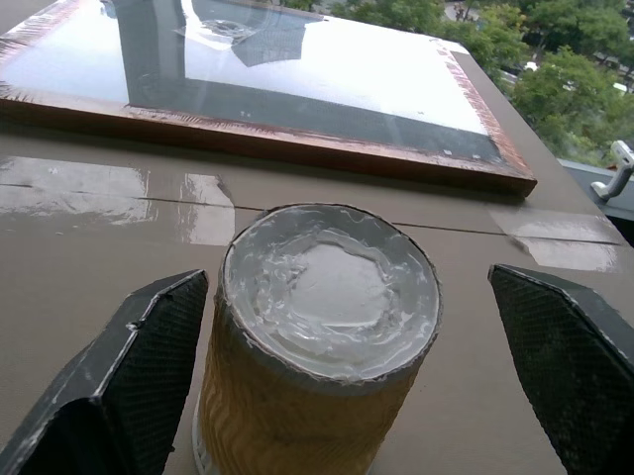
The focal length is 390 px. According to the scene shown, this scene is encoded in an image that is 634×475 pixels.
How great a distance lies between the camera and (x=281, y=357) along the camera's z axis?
0.251 feet

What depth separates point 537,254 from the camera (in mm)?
221

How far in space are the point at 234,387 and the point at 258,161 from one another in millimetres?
179

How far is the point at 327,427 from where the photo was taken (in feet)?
0.275

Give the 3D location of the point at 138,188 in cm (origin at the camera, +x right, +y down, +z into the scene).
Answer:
(-9.2, -2.6, 20.7)

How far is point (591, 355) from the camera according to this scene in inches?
2.58

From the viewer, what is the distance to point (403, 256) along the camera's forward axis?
98 millimetres

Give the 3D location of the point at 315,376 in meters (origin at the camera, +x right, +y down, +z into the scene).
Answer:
(0.001, 0.027, 0.075)

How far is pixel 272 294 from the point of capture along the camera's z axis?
0.087 meters

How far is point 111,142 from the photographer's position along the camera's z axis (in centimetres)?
23.3

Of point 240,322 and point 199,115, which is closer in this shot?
point 240,322

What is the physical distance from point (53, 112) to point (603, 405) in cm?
27.8

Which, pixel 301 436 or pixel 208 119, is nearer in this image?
pixel 301 436

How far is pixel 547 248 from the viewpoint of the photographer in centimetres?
22.9

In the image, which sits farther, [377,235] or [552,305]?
[377,235]

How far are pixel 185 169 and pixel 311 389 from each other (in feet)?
0.592

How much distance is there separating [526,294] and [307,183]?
0.166 metres

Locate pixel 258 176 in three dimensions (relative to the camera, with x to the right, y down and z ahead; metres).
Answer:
(-0.032, -0.036, 0.234)

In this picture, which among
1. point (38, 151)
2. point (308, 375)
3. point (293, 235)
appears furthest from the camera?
point (38, 151)

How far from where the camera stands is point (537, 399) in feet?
0.263

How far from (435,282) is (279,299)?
0.127 ft

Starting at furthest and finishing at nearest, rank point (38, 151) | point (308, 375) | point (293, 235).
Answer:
point (38, 151)
point (293, 235)
point (308, 375)
